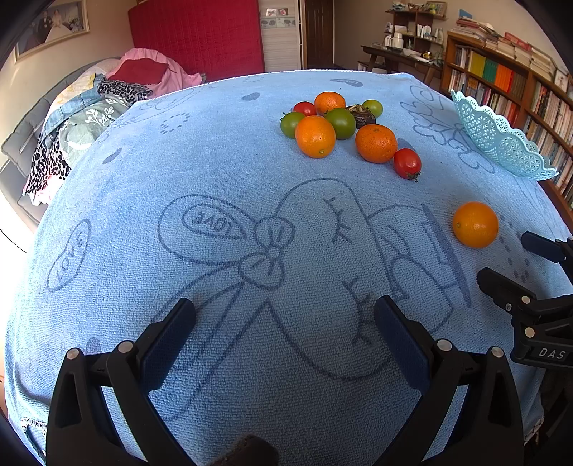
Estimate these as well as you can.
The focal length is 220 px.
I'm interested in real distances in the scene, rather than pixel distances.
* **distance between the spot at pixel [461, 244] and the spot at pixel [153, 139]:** 359 millimetres
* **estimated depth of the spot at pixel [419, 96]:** 324 millimetres
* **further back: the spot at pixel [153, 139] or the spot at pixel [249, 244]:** The spot at pixel [153, 139]
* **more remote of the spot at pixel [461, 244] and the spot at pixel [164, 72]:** The spot at pixel [164, 72]
